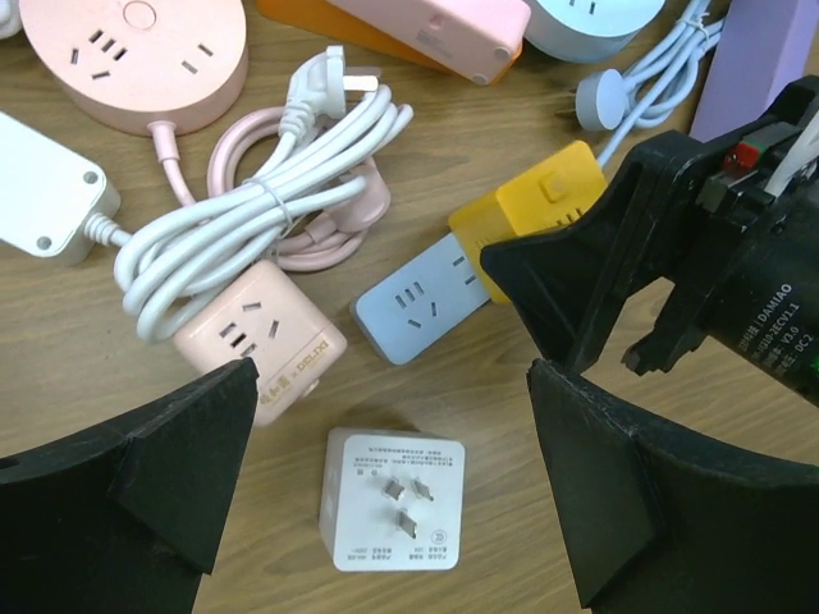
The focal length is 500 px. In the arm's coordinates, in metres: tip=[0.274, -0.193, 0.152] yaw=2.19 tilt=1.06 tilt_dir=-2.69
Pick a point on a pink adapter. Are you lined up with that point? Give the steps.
Pink adapter: pixel (137, 63)
Going straight down, the gripper lands at: (331, 377)
Error right in the picture ≈ -0.100 m
Error up in the picture ≈ 0.150 m
Picture right, in the arm's axes = (cos(yaw), sin(yaw)) = (cos(2.19), sin(2.19)) = (-0.580, 0.814)
Picture up, in the arm's axes = (-sin(yaw), cos(yaw)) = (-0.814, -0.580)
Move = error right × picture right + error up × picture up = -0.100 × (-0.580, 0.814) + 0.150 × (-0.814, -0.580) = (-0.064, -0.168) m
New position = tip + move = (0.274, -0.193) + (-0.064, -0.168) = (0.210, -0.361) m
Length of the move = √((-0.064)² + (-0.168)²) = 0.180 m
Lined up (within 0.02 m)? 0.180 ≥ 0.02, so no
